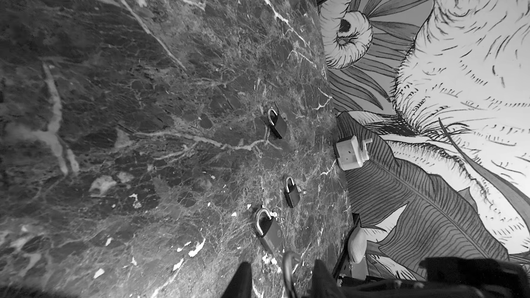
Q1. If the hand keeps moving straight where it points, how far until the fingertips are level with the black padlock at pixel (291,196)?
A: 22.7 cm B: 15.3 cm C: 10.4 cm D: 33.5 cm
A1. A

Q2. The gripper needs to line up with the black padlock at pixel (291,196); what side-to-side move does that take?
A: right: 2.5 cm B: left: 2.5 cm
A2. A

